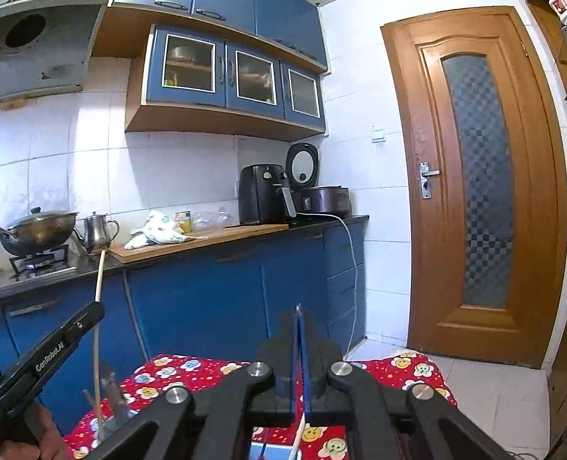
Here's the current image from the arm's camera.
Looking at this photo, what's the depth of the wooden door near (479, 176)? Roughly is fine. About 38 in
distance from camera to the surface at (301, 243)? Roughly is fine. About 43 in
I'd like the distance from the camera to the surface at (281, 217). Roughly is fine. About 48 in
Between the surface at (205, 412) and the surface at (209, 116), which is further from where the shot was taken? The surface at (209, 116)
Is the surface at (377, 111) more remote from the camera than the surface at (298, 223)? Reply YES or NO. YES
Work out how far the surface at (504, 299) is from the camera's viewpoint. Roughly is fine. About 36 in
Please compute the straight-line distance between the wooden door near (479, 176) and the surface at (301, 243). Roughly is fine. About 35 in
